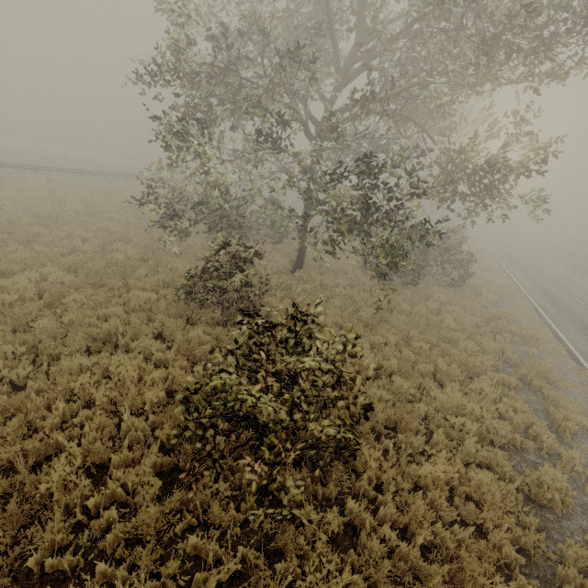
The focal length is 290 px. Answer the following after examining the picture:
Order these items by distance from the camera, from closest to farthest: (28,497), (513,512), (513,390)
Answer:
(28,497), (513,512), (513,390)

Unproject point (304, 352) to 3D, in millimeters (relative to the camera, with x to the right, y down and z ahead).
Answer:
(170, 940, 4738)

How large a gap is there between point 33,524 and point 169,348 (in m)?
4.33

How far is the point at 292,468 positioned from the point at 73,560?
3133 millimetres

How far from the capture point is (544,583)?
454cm

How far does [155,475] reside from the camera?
4969 mm

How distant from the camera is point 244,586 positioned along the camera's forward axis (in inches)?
154

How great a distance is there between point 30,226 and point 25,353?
9559 mm

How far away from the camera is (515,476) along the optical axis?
237 inches

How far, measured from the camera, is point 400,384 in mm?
7555

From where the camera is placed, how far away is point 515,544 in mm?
5039

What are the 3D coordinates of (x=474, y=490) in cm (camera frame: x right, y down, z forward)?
(350, 380, 570)

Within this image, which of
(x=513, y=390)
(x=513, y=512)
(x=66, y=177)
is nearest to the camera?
(x=513, y=512)

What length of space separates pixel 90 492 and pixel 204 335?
4.06 m

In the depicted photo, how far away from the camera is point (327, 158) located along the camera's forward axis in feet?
46.1

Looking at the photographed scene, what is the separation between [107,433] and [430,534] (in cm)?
567

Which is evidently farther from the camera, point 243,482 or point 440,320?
point 440,320

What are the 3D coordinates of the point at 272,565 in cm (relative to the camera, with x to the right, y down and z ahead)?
(-31, 385, 417)

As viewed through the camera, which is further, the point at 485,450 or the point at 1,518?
the point at 485,450

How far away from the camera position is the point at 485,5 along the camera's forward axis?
31.7 ft

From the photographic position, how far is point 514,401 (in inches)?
342

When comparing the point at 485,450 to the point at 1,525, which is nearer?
the point at 1,525
